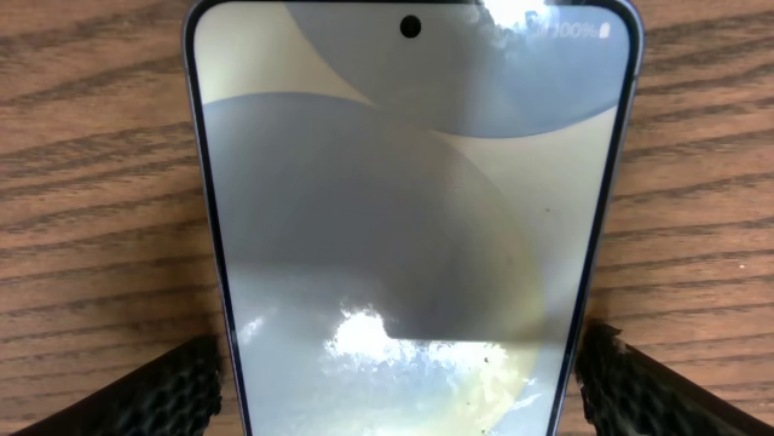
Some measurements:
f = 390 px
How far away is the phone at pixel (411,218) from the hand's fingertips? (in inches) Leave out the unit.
1.6
